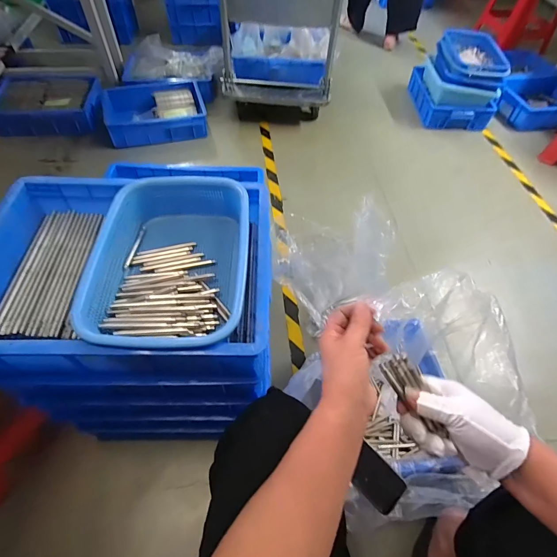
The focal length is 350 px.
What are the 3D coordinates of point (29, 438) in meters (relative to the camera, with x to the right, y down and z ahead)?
(-0.521, 0.334, 0.723)

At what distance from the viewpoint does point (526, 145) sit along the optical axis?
1464mm

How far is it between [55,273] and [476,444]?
604mm

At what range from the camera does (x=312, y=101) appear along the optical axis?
1427mm

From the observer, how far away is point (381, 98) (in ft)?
5.47

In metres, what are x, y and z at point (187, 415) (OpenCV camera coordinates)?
(-0.166, 0.251, 0.633)

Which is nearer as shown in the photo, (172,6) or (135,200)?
(135,200)

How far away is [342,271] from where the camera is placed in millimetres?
1073

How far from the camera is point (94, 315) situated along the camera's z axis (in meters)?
0.45

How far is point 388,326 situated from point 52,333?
0.57 meters

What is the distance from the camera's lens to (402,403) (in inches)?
15.35

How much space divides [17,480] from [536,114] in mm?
2211

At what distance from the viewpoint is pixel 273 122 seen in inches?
60.92

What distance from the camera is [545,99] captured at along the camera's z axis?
173.4 centimetres

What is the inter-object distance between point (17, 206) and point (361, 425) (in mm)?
597

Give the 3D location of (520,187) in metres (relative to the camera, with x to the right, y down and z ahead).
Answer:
(0.945, -0.355, 1.353)

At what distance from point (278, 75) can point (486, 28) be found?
148.2 cm

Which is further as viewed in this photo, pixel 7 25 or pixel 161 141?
pixel 7 25

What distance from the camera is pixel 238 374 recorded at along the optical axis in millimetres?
487

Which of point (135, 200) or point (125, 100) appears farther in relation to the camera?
point (125, 100)

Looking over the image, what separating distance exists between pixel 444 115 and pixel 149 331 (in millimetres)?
1595

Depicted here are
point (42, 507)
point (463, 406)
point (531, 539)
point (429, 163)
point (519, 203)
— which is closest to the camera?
point (463, 406)

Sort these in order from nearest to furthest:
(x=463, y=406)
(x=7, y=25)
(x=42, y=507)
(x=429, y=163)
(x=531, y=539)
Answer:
(x=463, y=406)
(x=531, y=539)
(x=42, y=507)
(x=429, y=163)
(x=7, y=25)
